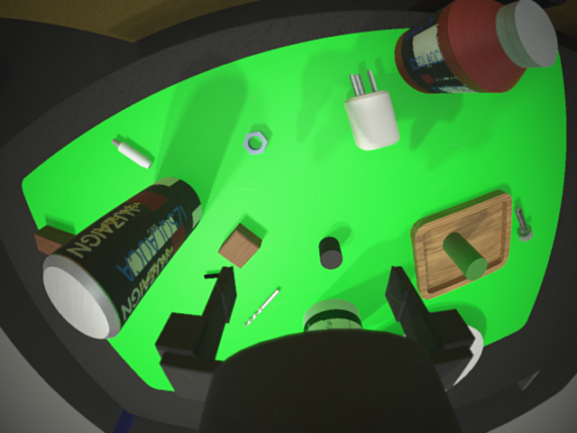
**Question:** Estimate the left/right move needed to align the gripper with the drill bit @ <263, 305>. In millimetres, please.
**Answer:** left: 39 millimetres

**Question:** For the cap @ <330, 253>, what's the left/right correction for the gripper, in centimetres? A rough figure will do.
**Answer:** right: 2 centimetres

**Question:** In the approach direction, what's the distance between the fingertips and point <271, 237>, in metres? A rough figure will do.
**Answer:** around 0.09 metres

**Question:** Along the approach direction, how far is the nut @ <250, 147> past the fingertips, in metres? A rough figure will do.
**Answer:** around 0.09 metres

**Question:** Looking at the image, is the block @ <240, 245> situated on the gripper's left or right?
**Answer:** left

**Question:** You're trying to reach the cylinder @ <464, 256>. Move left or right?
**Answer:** right

